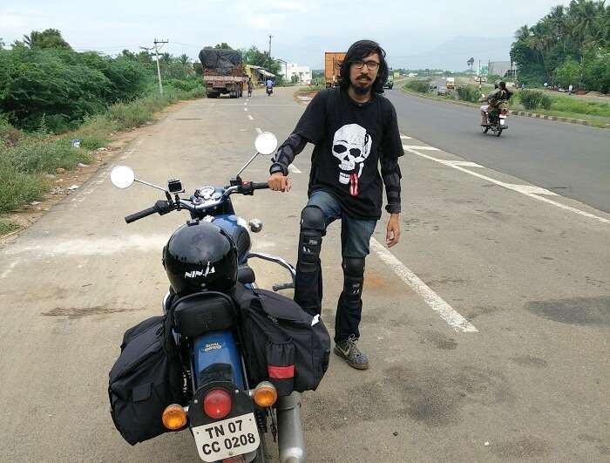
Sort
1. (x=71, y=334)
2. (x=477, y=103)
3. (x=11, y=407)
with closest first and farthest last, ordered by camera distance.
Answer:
(x=11, y=407) → (x=71, y=334) → (x=477, y=103)

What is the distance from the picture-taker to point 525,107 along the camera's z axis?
1134 inches

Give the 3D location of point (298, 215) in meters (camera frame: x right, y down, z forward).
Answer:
(-0.08, -0.20, 6.92)

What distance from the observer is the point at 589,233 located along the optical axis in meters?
6.15

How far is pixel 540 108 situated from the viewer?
28109 millimetres

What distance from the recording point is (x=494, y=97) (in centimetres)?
1556

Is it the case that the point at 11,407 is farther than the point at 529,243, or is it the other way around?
the point at 529,243

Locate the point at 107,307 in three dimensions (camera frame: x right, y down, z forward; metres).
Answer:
(-1.51, 0.58, 4.23)

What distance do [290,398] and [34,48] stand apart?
71.2 feet

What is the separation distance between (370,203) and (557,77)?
62850mm

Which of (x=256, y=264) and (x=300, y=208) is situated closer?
(x=256, y=264)

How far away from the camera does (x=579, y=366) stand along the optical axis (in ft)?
11.1

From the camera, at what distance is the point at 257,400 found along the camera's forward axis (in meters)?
1.93

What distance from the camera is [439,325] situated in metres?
3.94

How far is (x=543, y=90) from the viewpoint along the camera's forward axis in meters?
58.2

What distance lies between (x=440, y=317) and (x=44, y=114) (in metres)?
17.6

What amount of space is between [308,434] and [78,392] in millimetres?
1359

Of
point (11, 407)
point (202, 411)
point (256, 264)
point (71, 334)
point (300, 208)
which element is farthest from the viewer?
point (300, 208)

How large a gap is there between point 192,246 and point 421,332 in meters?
2.26

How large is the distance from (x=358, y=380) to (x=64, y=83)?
18.4 m

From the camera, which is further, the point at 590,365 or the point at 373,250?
the point at 373,250

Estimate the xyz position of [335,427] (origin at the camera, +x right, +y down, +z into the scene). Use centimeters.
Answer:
(16, 100, 282)

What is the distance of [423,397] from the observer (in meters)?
3.07
